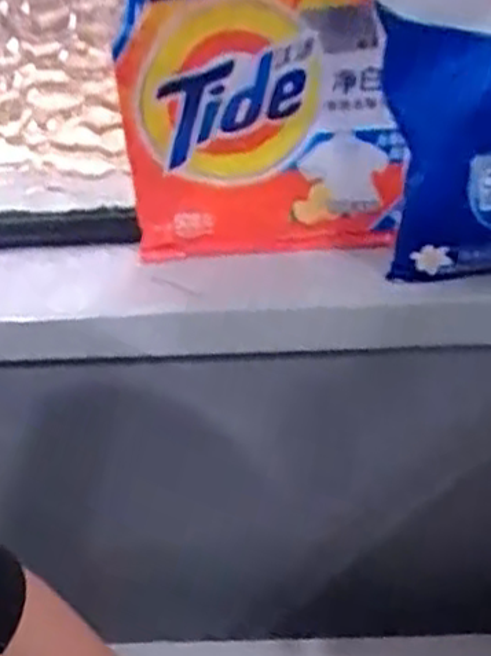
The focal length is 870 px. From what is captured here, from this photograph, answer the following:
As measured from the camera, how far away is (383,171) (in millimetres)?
536

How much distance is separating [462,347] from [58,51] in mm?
292

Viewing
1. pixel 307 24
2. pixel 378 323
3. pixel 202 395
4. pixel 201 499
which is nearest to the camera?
pixel 307 24

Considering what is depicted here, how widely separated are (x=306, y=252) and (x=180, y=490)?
246 mm

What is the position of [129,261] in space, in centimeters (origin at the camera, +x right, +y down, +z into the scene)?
(-7.5, -4.2, 57.1)

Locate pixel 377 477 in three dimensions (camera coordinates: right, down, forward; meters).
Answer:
(0.094, 0.107, 0.612)

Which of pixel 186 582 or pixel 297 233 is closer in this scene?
pixel 297 233

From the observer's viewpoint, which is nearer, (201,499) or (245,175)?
(245,175)

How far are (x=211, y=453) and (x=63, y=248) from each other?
18.9 cm

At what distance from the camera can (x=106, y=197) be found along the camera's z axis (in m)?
0.58

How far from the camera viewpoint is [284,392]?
574 mm

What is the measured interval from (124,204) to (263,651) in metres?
0.35

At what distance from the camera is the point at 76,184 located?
57.1 cm

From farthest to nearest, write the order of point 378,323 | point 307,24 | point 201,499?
point 201,499, point 378,323, point 307,24

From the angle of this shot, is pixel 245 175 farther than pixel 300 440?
No

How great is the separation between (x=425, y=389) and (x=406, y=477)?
0.260ft

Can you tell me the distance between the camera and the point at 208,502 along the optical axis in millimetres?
697

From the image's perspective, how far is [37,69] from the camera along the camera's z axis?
1.704 feet

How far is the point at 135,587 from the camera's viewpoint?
77.1 cm

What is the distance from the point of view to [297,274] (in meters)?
0.55

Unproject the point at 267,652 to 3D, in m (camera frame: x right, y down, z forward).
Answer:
(0.017, 0.248, 0.647)

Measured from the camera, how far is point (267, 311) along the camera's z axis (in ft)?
1.74

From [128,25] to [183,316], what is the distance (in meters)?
0.17
